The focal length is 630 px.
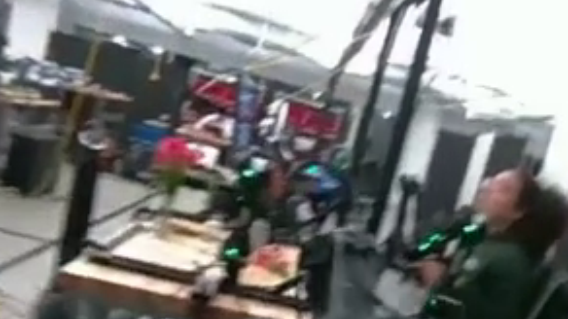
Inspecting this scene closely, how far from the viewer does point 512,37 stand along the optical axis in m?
5.08

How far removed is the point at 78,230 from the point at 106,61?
100.66 inches

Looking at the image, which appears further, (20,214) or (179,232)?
(20,214)

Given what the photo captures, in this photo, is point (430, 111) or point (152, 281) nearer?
point (152, 281)

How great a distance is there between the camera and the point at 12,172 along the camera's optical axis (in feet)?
18.33

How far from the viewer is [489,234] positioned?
2.03m

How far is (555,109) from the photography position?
4.92m

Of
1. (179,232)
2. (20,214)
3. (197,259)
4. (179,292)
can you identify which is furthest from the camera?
(20,214)

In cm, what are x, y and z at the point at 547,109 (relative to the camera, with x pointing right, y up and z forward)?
(213.3, 41.1, 495.0)

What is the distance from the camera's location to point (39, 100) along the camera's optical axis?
5603 mm

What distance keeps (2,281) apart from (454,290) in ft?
9.11

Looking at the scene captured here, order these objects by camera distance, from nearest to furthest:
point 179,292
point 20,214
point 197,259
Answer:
1. point 179,292
2. point 197,259
3. point 20,214

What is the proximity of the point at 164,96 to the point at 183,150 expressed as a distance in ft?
11.64

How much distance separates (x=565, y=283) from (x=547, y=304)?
99 millimetres

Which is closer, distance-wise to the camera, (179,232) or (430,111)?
(179,232)

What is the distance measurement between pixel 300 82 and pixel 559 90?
2.12 metres

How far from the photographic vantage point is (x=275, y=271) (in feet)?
6.66

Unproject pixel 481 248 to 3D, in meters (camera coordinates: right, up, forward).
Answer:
(0.649, -0.288, 1.995)

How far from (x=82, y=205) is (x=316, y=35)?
9.114ft

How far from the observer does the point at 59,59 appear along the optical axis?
18.384 ft

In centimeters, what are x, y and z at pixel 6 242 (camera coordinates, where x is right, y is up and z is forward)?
(-181.3, -56.2, 440.6)

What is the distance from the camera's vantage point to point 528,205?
1.99 m

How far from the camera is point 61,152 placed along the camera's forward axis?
564.7cm
